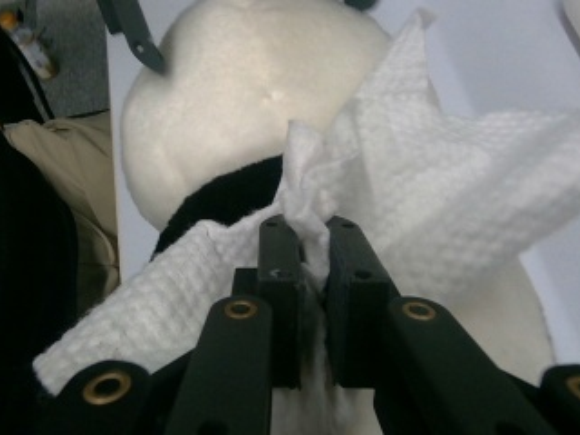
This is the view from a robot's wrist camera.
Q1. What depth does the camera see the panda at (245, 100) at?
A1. about 13.7 centimetres

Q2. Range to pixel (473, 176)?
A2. about 10.2 centimetres

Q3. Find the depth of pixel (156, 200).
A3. about 15.0 centimetres

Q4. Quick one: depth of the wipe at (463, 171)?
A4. about 10.5 centimetres

